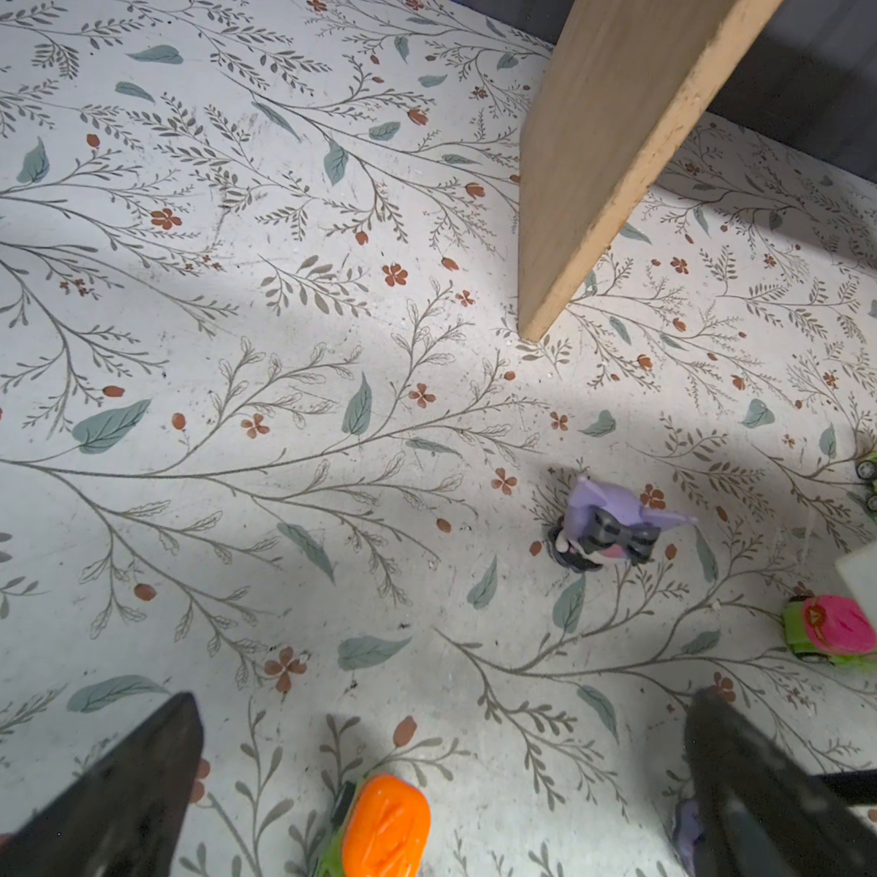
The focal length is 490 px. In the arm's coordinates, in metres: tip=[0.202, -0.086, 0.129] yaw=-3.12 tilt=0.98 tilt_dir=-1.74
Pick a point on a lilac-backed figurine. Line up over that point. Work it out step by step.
Lilac-backed figurine: pixel (610, 528)
Spot straight below the gripper: (357, 721)
Gap right in the picture ≈ 0.093 m
Gap up in the picture ≈ 0.066 m
Picture right, in the arm's axes = (cos(yaw), sin(yaw)) = (cos(-3.12), sin(-3.12)) = (-1.000, -0.022)
Picture up, in the arm's axes = (-sin(yaw), cos(yaw)) = (0.022, -1.000)
Move = gap right × picture right + gap up × picture up = 0.093 × (-1.000, -0.022) + 0.066 × (0.022, -1.000) = (-0.092, -0.068) m
New position = tip + move = (0.202, -0.086) + (-0.092, -0.068) = (0.110, -0.154) m
Distance to move = √((-0.092)² + (-0.068)²) = 0.114 m
Lined up before moving (within 0.02 m)? 0.114 ≥ 0.02, so no
